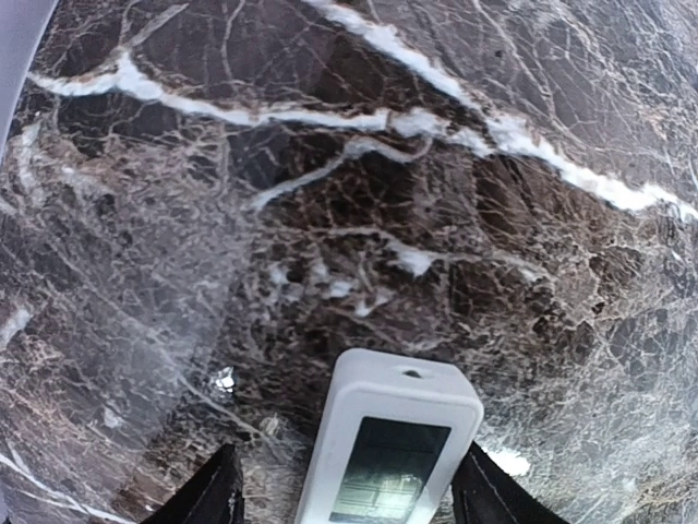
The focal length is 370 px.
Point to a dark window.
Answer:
(393, 447)

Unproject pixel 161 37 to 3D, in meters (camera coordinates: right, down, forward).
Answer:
(-0.045, -0.058, 0.076)

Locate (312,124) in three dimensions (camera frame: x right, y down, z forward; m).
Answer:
(-0.006, -0.032, 0.082)

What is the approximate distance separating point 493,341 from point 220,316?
0.072m

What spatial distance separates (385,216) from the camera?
8.6 cm

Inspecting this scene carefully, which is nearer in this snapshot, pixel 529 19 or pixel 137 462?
pixel 529 19

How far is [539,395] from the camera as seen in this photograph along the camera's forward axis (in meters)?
0.098

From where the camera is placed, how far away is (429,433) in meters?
0.079

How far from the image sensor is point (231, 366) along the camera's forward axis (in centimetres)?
9.4

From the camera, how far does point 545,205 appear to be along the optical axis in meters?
0.086

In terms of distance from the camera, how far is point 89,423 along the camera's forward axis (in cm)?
9.9

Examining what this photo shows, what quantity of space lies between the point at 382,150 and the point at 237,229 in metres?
0.039

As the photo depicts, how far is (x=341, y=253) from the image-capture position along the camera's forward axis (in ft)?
0.289

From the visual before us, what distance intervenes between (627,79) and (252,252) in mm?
118

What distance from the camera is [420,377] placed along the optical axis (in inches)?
3.32

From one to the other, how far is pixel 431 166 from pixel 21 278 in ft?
0.412
